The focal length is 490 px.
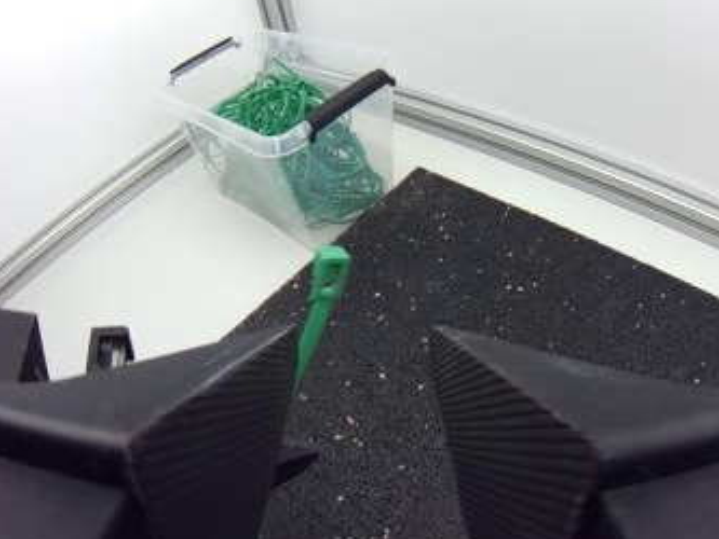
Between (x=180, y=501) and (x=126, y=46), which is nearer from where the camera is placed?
(x=180, y=501)

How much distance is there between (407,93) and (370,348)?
418mm

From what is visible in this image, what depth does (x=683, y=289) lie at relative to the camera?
41.7 centimetres

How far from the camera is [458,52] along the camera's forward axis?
1.962 ft

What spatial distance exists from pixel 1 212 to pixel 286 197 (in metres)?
0.464

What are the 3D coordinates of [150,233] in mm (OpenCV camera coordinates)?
(-291, -44, 639)

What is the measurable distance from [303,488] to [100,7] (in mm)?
660

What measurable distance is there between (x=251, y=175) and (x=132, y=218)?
0.258 meters

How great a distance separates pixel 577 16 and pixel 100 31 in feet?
2.080

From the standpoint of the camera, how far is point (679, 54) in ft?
1.279

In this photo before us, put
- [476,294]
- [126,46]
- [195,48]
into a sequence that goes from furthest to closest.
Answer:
1. [195,48]
2. [126,46]
3. [476,294]

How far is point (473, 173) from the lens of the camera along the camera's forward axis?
1.981ft

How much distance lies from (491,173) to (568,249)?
0.163 metres

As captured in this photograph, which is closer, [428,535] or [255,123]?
[428,535]

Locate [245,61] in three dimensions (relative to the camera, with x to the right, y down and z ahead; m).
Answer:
(-0.165, -0.292, 0.640)

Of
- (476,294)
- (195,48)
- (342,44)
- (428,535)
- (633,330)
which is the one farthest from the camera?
(195,48)

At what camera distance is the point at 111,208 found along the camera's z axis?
0.686 m

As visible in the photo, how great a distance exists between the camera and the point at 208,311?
1.736ft

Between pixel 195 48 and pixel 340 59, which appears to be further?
pixel 195 48

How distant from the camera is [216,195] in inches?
26.33

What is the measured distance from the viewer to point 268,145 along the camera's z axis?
415mm

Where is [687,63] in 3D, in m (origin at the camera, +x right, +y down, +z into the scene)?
(0.339, -0.202, 0.389)

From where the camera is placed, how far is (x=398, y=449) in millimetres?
384
